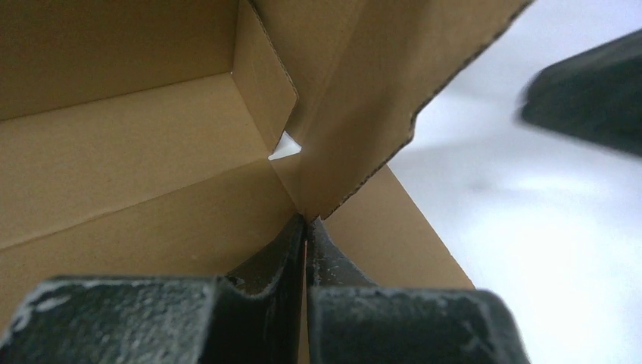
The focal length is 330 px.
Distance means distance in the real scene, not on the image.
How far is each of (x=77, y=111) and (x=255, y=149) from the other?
0.08 m

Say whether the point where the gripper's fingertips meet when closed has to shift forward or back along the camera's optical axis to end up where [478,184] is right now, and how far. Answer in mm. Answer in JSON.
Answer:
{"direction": "forward", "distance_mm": 63}

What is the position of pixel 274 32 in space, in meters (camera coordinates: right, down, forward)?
(-0.019, -0.064, 0.136)

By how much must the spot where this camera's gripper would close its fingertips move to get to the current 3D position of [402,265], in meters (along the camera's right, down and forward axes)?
(0.048, 0.023, 0.015)

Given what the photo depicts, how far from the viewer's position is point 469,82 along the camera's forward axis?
266mm

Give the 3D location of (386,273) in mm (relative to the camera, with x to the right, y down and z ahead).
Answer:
(33, 44, 160)

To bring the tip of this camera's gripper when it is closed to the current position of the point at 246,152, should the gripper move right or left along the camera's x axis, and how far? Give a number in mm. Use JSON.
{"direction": "left", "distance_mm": 30}

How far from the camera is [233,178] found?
0.15 m

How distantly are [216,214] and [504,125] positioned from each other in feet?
0.73

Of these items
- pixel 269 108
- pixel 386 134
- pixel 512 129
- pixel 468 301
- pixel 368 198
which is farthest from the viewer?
pixel 512 129

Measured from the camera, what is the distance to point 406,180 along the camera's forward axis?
0.20 metres

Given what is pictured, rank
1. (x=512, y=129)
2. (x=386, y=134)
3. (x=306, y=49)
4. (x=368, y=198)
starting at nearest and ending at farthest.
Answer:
(x=386, y=134) → (x=306, y=49) → (x=368, y=198) → (x=512, y=129)

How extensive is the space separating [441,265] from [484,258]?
33mm

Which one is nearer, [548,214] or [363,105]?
[363,105]

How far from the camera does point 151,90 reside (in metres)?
0.16

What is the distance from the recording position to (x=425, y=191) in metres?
0.20

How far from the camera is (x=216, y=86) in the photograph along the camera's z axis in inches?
6.60

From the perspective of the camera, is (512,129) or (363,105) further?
(512,129)

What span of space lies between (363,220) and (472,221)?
7.5cm

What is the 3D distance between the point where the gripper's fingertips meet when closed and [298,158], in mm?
34

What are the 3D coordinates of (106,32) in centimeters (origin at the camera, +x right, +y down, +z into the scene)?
(-8.4, -6.0, 12.8)

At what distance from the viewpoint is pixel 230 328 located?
41 millimetres

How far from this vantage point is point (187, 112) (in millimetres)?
158

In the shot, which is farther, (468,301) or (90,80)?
(90,80)

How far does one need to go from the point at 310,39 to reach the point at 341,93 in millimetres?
26

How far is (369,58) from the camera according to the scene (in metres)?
0.09

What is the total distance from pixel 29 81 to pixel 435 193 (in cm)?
20.4
